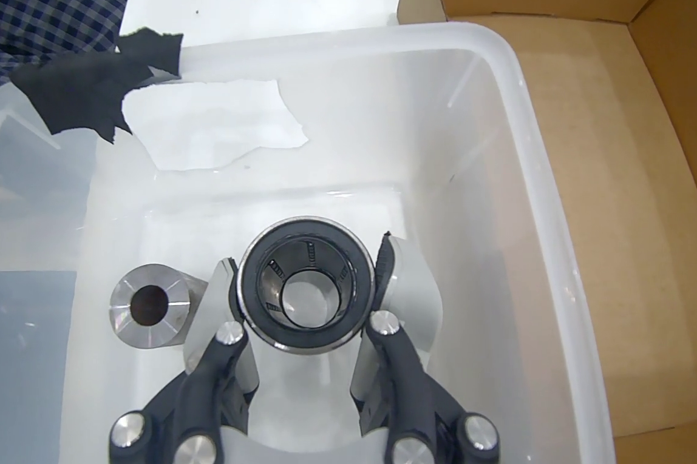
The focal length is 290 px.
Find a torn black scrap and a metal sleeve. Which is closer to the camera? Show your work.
Torn black scrap: at (91, 84), depth ≈ 10.1 cm
Metal sleeve: at (149, 307), depth ≈ 12.9 cm
Comparison: 10.1 < 12.9
Closer: torn black scrap
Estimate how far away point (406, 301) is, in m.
0.099
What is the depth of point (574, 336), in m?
0.073
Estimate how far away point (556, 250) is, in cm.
7.9
